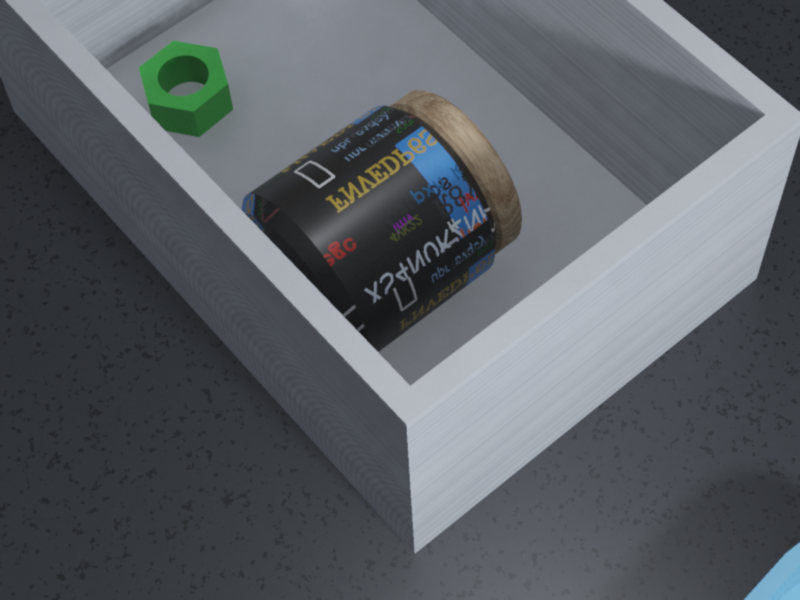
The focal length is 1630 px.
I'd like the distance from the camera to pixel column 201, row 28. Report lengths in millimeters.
807
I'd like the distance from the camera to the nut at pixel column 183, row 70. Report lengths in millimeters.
782
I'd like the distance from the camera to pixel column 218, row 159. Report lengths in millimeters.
766
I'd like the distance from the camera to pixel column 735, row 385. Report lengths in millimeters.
701
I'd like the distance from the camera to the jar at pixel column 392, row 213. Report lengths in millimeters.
651
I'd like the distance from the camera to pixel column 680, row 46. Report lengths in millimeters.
645
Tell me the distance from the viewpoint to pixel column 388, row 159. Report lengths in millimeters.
659
